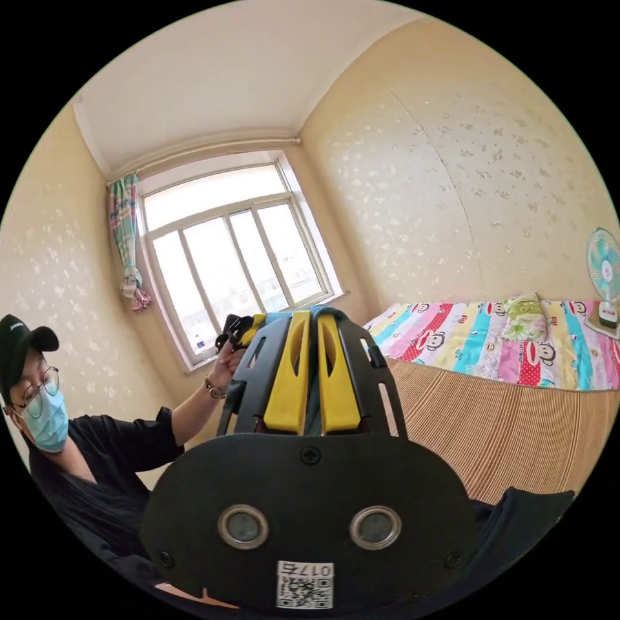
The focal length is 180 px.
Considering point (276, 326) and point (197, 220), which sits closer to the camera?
point (276, 326)

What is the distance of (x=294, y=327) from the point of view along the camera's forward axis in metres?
0.103

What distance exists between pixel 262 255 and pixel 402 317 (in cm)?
129.0

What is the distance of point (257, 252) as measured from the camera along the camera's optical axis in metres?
1.553

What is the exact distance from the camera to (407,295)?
1.358 meters

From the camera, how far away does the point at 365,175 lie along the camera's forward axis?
1.131 m

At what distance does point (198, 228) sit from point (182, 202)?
1.256ft

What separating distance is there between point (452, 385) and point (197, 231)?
203.7cm

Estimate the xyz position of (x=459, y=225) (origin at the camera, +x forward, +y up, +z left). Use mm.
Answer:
(766, 541, -877)

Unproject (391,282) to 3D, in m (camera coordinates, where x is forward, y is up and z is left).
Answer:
(1.456, 0.298, -0.693)

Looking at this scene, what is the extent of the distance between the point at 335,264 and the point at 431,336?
1085mm

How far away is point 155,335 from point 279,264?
123.1cm

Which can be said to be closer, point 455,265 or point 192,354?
point 455,265

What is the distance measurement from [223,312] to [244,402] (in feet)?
5.023

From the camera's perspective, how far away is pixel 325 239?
5.256 ft

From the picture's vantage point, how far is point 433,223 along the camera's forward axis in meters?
0.910

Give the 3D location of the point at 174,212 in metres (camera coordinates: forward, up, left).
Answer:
(1.257, 0.987, 1.294)

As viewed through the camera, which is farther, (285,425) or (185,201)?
(185,201)

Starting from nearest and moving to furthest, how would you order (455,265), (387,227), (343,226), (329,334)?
(329,334)
(455,265)
(387,227)
(343,226)

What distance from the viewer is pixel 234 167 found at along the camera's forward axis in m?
1.451

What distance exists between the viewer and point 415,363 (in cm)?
72.1

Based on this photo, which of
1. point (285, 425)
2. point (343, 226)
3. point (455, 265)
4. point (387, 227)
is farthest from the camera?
point (343, 226)

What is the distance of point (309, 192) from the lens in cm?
157.2
